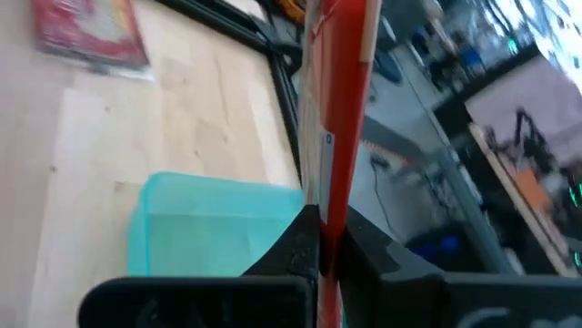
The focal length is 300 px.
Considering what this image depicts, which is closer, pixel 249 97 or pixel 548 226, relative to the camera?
pixel 249 97

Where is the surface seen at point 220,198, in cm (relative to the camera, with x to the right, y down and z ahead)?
(-7.7, 3.5, 31.2)

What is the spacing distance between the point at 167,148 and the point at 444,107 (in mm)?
5019

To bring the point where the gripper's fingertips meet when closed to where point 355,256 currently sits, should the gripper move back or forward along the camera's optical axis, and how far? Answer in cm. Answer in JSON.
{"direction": "back", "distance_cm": 3.8}

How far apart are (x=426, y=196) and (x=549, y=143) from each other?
116.2 centimetres

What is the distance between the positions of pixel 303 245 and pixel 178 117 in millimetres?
323

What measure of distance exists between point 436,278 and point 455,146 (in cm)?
286.1

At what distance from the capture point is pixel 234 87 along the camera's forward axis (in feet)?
1.482

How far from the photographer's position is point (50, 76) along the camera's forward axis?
10.78 inches

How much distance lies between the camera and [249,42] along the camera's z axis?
53.2 centimetres

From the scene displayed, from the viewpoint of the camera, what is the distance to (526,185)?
209.9cm

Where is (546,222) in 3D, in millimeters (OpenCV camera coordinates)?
(1784, 403, 2039)

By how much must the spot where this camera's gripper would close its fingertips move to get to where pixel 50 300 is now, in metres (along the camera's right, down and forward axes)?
(-0.177, 0.074, 0.091)

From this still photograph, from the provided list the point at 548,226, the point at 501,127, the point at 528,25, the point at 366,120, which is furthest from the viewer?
the point at 528,25

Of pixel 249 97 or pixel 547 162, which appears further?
pixel 547 162

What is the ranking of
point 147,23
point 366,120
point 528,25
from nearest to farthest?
point 147,23
point 366,120
point 528,25

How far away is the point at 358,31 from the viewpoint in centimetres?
6.5

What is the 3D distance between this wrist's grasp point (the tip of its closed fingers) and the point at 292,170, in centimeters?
34.1

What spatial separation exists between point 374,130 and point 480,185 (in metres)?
1.102

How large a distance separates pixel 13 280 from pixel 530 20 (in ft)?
17.721

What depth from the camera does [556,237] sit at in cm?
201.4

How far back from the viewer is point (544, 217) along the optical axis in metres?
2.064

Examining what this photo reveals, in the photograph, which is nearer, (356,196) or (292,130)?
(292,130)

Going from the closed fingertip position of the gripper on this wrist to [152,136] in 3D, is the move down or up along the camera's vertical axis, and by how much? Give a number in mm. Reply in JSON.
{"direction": "up", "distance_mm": 50}

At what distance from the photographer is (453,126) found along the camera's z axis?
4422 mm

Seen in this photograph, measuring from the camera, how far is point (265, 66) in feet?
1.791

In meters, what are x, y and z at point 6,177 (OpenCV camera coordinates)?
(-0.213, 0.009, 0.217)
